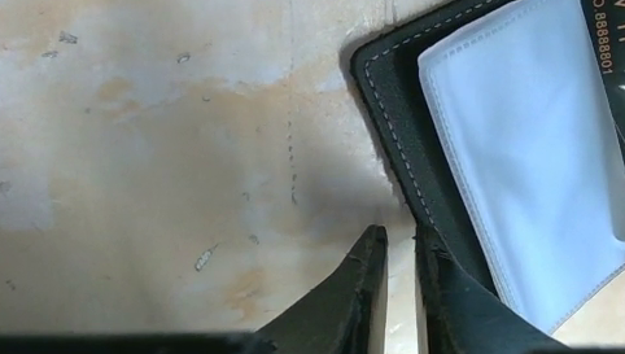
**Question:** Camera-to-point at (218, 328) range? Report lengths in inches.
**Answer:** 6.0 inches

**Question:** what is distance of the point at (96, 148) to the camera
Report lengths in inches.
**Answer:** 5.1 inches

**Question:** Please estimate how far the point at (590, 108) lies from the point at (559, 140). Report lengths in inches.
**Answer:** 0.5 inches

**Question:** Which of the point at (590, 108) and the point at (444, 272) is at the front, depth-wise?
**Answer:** The point at (444, 272)

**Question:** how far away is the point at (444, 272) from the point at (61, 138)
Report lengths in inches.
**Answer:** 3.4 inches

